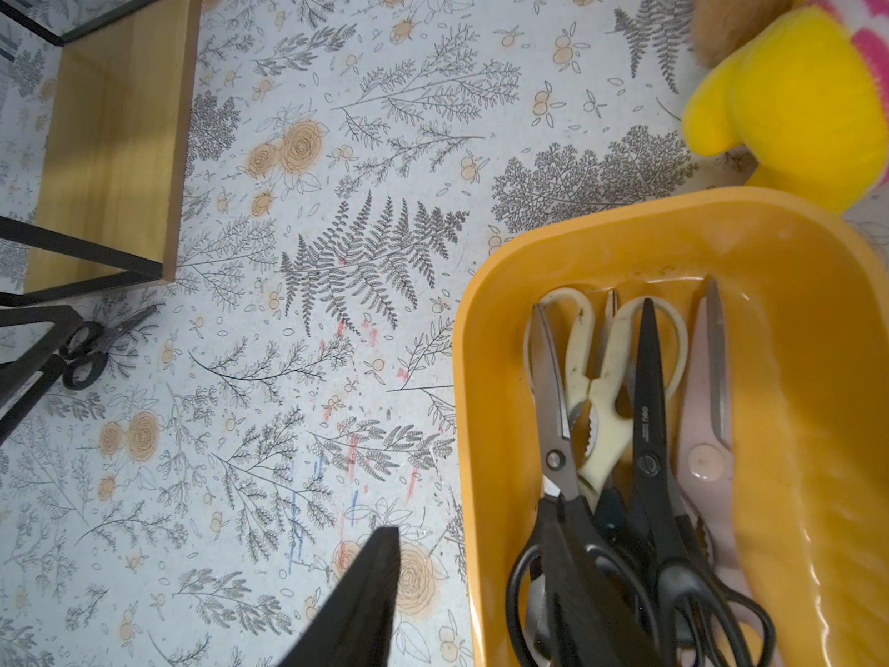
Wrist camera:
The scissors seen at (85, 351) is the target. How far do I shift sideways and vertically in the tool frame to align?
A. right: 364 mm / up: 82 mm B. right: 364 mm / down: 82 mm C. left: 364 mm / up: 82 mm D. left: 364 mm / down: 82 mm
D. left: 364 mm / down: 82 mm

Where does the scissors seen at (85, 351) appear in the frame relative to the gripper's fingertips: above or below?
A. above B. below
A. above

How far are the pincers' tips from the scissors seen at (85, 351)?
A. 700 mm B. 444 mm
B. 444 mm

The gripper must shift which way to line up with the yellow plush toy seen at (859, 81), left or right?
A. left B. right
B. right

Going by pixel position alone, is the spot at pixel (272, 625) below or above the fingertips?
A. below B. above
A. below

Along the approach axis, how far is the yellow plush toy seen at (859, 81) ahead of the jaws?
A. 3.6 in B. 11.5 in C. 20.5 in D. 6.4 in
A. 3.6 in

